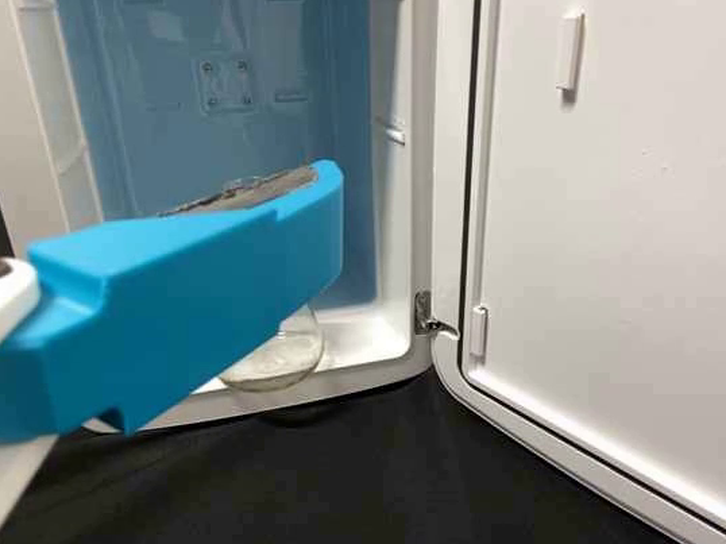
What is the distance between the camera and the surface at column 425, row 138? Give it in mm. No need to be exact. Approximately 367 mm.
Out of the surface at column 143, row 83 and the surface at column 29, row 46, which one is the farther away? The surface at column 143, row 83.
Can you tell how far the incubator at pixel column 200, row 64 is from the camera? Give it in mm. No need to be exact. If it isn't there, say none. Approximately 502 mm.
